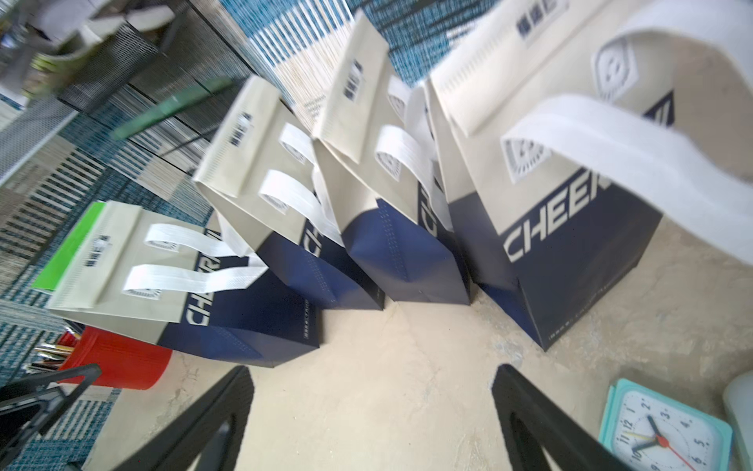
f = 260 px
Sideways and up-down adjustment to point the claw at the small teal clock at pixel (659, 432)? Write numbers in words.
twenty-one centimetres to the right, twelve centimetres down
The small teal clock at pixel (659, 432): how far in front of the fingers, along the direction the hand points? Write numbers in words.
five centimetres
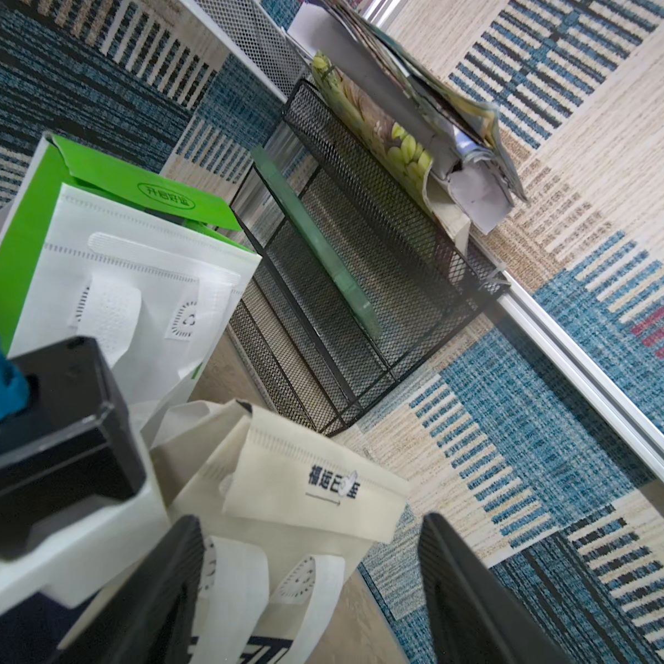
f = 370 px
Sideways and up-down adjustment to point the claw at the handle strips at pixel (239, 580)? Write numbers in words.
two centimetres to the left, four centimetres down
